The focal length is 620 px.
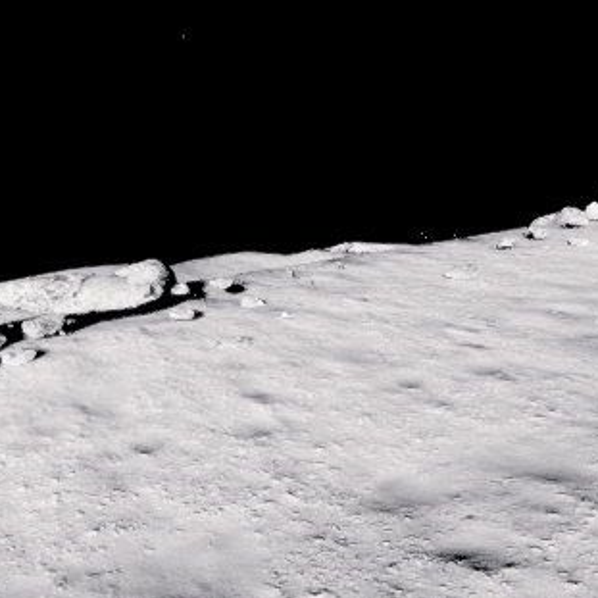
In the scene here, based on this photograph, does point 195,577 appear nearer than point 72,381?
Yes

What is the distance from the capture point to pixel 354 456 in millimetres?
7326

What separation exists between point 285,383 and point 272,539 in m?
3.78

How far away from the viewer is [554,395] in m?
8.99

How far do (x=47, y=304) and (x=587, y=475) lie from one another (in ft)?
32.0

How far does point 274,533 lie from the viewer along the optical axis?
5800mm

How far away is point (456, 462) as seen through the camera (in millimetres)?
7244

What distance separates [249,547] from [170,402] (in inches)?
134

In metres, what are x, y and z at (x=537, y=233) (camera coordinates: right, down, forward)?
(6.76, -1.69, 18.37)

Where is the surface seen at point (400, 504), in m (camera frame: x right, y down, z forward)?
(1.06, 2.20, 6.29)

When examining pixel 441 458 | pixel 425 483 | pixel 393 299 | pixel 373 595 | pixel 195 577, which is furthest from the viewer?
pixel 393 299

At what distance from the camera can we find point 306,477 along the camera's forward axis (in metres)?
6.84

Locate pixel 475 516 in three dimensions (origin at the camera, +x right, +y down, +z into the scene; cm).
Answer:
(176, 220, 600)

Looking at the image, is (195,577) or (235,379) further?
(235,379)

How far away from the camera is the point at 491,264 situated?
16494mm

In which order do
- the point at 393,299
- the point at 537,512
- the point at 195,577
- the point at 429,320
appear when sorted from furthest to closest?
the point at 393,299
the point at 429,320
the point at 537,512
the point at 195,577

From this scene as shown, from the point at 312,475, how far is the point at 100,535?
7.95ft

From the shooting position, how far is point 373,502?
6354 millimetres

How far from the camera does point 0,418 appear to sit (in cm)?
803

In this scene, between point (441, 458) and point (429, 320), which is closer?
point (441, 458)

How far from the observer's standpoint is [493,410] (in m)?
8.53

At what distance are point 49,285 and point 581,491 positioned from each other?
10.2m

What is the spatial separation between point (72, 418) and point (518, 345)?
7454 mm
